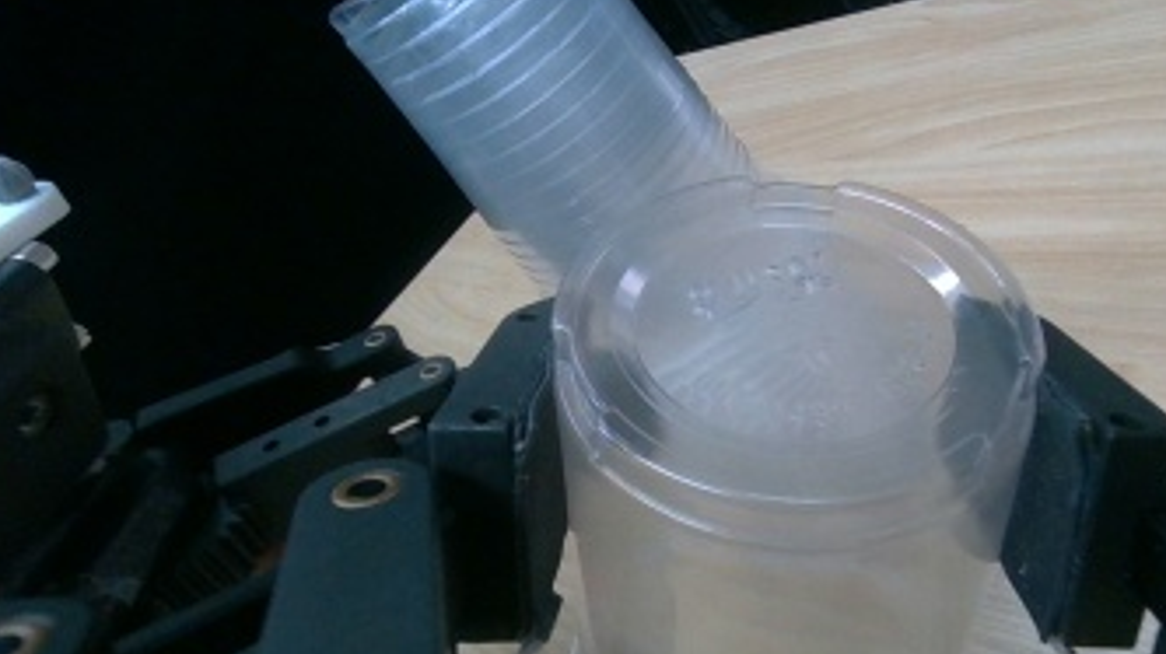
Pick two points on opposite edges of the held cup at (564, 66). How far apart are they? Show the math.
Physical span ≈ 4.9 cm
Edges: (441, 159), (637, 12)
Span in pixels = √((637 − 441)² + (159 − 12)²) = 245 px
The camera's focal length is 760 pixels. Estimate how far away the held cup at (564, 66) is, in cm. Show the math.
Distance = focal length × physical span ÷ span in pixels = 760 × 4.9 ÷ 245 = 15.2 cm
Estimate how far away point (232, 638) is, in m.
0.066
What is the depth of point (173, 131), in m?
0.960
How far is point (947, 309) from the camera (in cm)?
8.8
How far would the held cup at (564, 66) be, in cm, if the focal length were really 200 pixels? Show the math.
Distance = focal length × physical span ÷ span in pixels = 200 × 4.9 ÷ 245 = 4.0 cm
